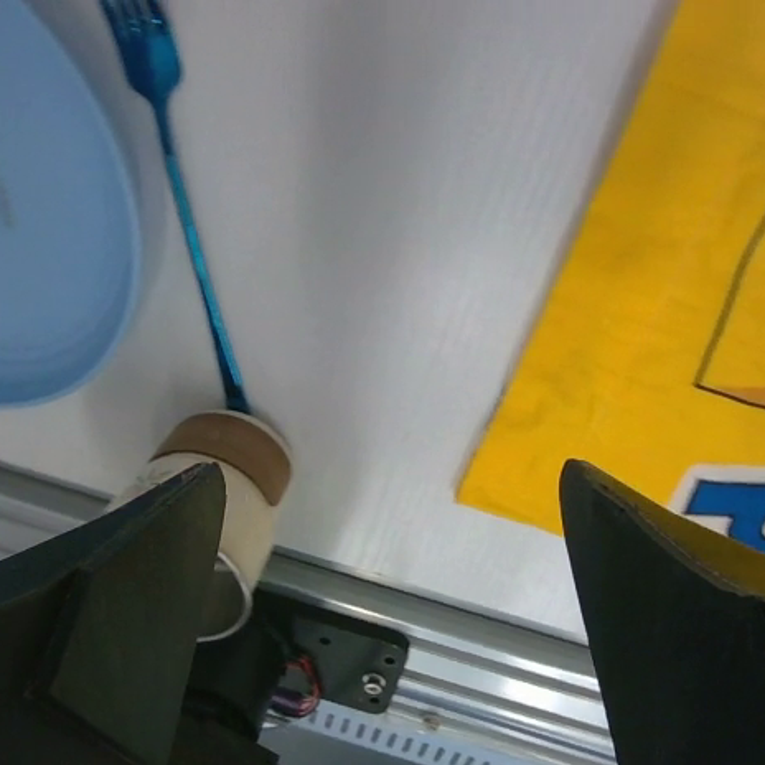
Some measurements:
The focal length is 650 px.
- Turned upside down by a half turn, would the image show the blue fork at [140, 28] in its right half?
- Yes
- Want the blue fork at [140, 28] farther from the image centre? Push it from which side, right or left?
- Right
